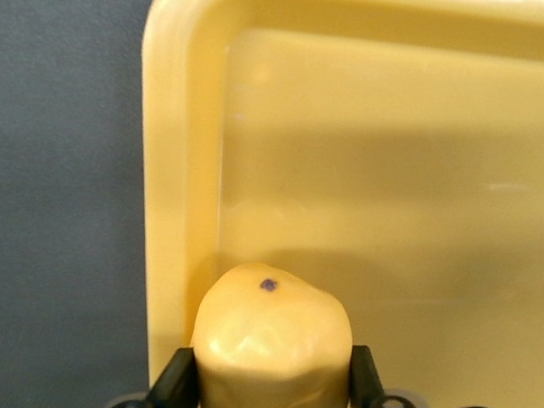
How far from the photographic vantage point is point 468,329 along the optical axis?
0.673ft

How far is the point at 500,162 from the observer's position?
0.18m

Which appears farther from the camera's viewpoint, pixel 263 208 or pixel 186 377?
pixel 263 208

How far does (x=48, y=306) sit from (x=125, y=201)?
2.36 inches

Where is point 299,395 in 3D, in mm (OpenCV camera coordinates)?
(9, 61, 137)

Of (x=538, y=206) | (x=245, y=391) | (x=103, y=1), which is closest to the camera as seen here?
(x=245, y=391)

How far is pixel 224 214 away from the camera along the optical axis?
0.591 feet

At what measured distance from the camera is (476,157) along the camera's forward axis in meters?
0.18

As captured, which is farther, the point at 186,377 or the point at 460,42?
the point at 460,42

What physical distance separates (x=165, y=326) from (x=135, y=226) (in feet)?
0.14

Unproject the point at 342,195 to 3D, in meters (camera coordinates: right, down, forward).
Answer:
(0.030, -0.004, 0.181)

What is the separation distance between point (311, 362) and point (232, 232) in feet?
0.22

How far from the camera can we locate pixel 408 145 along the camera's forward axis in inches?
6.99

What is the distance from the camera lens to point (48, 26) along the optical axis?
6.39 inches

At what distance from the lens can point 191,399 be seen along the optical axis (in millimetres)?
149

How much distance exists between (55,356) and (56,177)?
8.4 centimetres

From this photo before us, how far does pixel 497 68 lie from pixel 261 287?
128 mm

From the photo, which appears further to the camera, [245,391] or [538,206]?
[538,206]

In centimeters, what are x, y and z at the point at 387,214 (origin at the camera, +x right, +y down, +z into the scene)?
(5.0, 0.4, 18.5)

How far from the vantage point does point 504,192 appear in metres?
0.19

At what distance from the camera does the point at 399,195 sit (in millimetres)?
183

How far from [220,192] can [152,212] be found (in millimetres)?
32

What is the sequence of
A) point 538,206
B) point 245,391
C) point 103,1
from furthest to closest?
point 538,206 → point 103,1 → point 245,391
